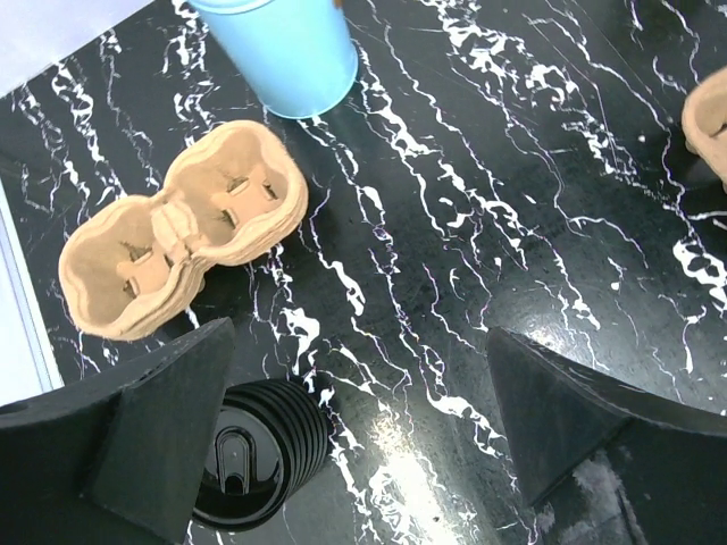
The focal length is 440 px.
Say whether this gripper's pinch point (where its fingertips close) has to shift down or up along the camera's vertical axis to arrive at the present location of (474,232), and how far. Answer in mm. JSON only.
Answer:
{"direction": "up", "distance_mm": 57}

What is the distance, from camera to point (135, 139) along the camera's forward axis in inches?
18.08

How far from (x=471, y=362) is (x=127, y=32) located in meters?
0.51

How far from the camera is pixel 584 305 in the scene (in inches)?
13.59

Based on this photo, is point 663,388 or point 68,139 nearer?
point 663,388

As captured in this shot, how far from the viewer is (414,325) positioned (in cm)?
36.8

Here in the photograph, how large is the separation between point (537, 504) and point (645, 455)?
4.9 centimetres

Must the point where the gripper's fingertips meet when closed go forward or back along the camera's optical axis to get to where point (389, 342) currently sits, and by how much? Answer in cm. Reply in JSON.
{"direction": "forward", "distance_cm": 22.0}

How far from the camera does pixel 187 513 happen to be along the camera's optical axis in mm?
114

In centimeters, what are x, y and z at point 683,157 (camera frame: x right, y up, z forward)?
(25.6, 9.6, 35.2)

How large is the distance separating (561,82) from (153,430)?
414mm

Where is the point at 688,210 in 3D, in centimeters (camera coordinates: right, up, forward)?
(25.4, 5.2, 34.4)

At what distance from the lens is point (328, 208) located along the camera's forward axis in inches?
15.84

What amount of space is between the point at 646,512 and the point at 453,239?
0.32 metres

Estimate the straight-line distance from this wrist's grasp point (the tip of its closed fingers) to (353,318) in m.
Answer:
0.23

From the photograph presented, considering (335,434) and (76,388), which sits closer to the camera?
(76,388)

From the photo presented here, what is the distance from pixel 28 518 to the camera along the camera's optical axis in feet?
0.21

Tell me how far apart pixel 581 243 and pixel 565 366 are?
285 millimetres

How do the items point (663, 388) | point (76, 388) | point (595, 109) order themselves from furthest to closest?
point (595, 109), point (663, 388), point (76, 388)

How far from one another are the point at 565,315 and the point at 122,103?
488mm

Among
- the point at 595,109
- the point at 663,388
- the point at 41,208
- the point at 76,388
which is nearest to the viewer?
the point at 76,388

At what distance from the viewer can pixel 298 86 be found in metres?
0.38

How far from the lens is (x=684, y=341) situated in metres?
0.33

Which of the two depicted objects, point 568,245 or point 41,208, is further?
point 41,208

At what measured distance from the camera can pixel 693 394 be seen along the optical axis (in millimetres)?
319

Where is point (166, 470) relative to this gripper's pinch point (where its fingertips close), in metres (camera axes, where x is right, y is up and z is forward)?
(-0.043, -0.025, -0.049)

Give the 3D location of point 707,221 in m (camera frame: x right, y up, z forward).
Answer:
(0.265, 0.042, 0.340)
